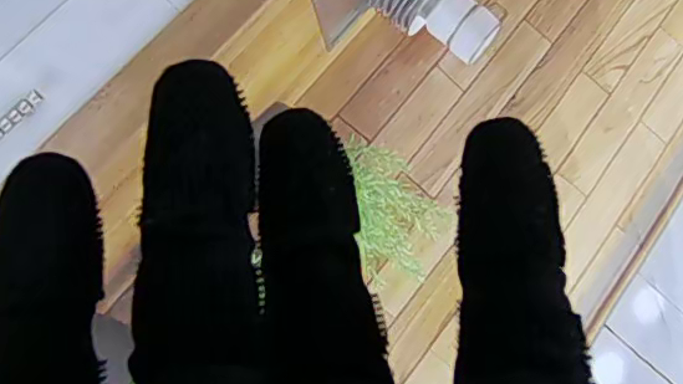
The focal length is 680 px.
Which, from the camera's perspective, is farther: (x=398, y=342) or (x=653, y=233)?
(x=653, y=233)

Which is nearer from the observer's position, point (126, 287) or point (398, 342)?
point (126, 287)

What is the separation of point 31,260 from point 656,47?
0.499 meters

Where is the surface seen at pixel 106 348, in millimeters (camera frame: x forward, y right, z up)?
(384, -131, -86)

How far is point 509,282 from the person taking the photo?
0.375 feet

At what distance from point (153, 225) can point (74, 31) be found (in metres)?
0.326

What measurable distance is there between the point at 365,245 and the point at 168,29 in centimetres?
17.9

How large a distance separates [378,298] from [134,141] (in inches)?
6.86

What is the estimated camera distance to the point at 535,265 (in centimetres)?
11.5

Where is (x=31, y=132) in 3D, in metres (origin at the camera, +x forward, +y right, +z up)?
(0.375, -0.174, 0.034)

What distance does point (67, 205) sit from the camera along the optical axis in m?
0.115

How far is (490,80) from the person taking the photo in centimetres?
46.2

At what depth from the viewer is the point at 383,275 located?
0.424 metres

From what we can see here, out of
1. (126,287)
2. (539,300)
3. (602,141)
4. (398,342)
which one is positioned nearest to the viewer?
(539,300)

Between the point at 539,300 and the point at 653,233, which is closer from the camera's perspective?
the point at 539,300

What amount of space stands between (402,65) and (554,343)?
350mm

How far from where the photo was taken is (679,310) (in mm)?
476

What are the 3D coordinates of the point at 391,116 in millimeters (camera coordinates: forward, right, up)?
(439, 32, 50)

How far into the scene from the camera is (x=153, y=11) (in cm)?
40.4

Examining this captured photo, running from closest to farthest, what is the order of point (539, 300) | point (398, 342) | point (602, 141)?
1. point (539, 300)
2. point (398, 342)
3. point (602, 141)

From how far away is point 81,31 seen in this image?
15.27 inches

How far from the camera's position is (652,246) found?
0.477m
